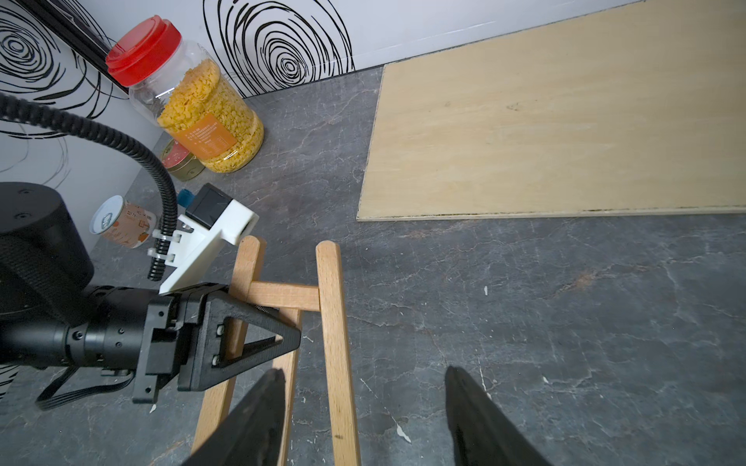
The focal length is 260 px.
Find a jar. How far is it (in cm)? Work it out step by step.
Position in the image: (182, 94)
Opposite edges: (162, 128), (215, 62)
Apparent size = sqrt((215 - 162)^2 + (128 - 62)^2) = 85 px
True size ≈ 12.8 cm
Depth = focal length * true size / apparent size = 260 * 12.8 / 85 = 39.2 cm
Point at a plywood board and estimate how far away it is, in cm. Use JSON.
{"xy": [586, 115], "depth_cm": 30.3}
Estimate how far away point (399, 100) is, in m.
0.421
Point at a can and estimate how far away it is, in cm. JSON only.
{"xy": [122, 222], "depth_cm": 46.5}
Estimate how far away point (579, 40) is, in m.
0.349
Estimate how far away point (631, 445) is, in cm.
19.2
